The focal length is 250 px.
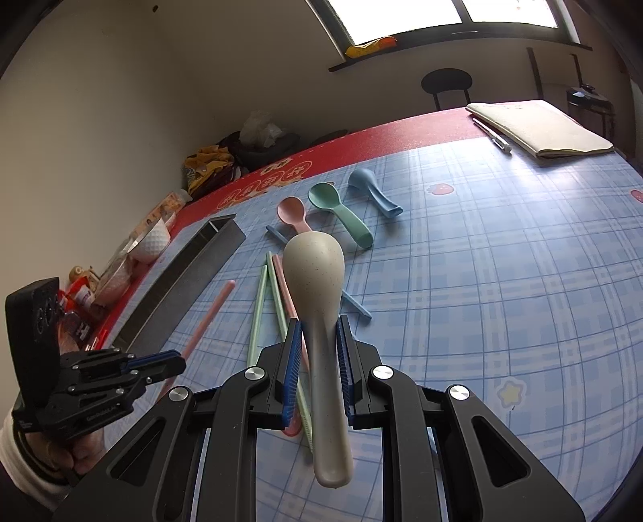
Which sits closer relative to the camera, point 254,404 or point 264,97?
point 254,404

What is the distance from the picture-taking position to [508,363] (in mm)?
100

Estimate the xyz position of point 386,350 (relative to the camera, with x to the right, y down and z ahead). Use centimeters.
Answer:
(4.4, 5.3, 14.7)

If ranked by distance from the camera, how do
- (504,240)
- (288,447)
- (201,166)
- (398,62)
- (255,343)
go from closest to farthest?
(288,447) < (504,240) < (255,343) < (398,62) < (201,166)

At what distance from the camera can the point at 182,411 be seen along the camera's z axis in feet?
0.19

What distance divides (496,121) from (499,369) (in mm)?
363

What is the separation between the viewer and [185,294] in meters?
0.29

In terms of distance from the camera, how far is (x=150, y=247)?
556 mm

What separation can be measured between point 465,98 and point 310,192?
3.513 ft

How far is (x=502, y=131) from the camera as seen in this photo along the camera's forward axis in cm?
24.1

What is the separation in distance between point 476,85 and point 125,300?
5.216 ft

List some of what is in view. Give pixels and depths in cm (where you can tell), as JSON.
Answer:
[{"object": "pen", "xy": [492, 135], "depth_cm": 24.9}, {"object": "beige spoon", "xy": [315, 273], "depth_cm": 12.7}, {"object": "white bowl", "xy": [150, 241], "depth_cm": 55.1}, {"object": "folded cream cloth", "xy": [538, 129]}]

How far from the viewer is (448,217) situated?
0.652 feet

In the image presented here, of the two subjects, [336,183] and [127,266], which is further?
[127,266]

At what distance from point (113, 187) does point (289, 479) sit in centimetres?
116.5

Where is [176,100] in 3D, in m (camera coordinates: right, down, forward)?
(-0.787, -0.934, 0.983)

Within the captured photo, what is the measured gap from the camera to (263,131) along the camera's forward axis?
41.93 inches

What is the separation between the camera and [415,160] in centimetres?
29.8
